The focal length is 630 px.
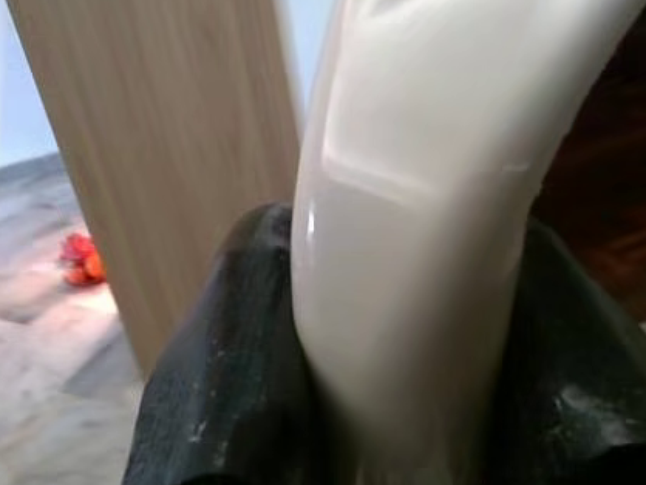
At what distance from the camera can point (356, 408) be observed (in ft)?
0.214

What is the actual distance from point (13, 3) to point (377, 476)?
3.605ft

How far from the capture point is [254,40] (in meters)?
1.098

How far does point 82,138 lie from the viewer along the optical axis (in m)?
1.078

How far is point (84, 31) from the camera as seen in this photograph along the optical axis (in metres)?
1.009

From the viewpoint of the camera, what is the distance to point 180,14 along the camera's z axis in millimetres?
1041

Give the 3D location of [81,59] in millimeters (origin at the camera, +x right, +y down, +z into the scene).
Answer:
(-404, -307, 1025)

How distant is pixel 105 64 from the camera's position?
103.8 centimetres

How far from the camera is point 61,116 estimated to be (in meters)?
1.052

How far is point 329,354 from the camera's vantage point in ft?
0.210

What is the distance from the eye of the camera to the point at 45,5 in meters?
0.976

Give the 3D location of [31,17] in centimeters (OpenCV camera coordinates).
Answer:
(-46.6, -36.0, 97.8)

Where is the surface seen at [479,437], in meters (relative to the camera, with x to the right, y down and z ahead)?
(0.017, 0.022, 0.070)
